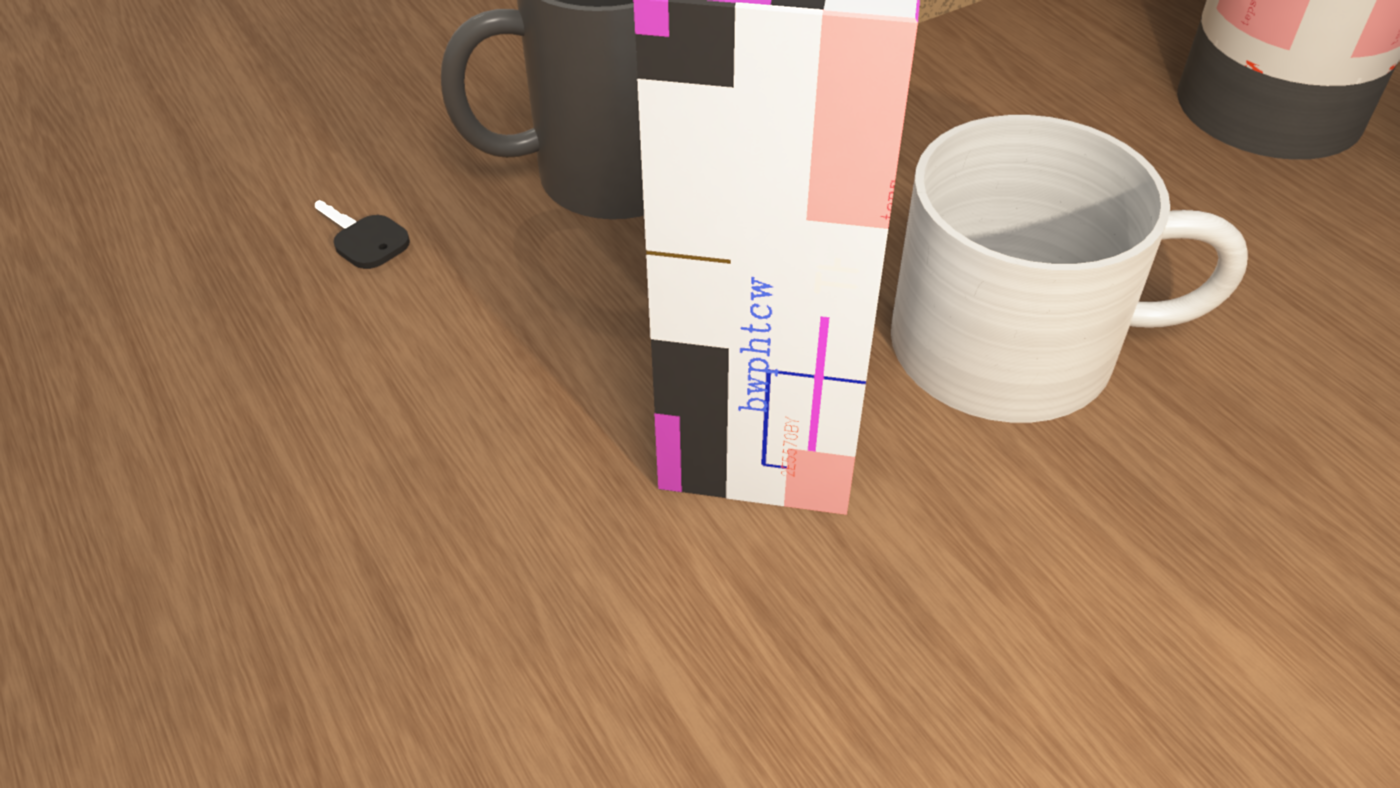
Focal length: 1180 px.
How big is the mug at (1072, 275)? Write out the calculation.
Physical span ≈ 12.4 cm
Edges: (903, 249), (1224, 300)
Apparent span = √((1224 − 903)² + (300 − 249)²) = 325 px
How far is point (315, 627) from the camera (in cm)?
38.7
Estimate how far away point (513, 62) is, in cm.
61.4
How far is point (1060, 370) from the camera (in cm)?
42.5
